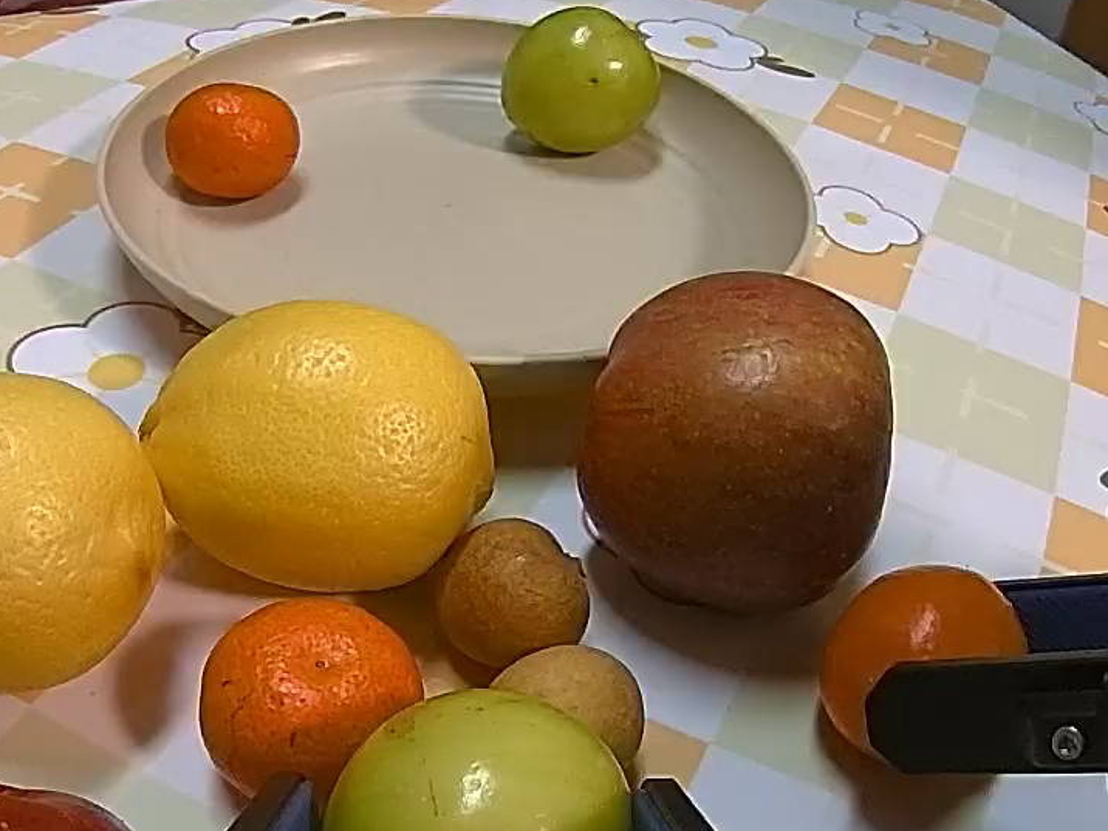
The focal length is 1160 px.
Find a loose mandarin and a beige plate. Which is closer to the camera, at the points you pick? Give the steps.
Loose mandarin: pixel (310, 689), depth ~ 18.0 cm
Beige plate: pixel (427, 259), depth ~ 30.9 cm
Comparison: 18.0 < 30.9
Answer: loose mandarin
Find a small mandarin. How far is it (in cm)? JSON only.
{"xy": [232, 141], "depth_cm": 30.4}
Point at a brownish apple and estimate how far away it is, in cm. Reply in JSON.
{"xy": [737, 435], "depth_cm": 19.9}
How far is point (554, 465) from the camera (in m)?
0.260
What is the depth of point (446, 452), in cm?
20.8
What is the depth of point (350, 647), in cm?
18.6
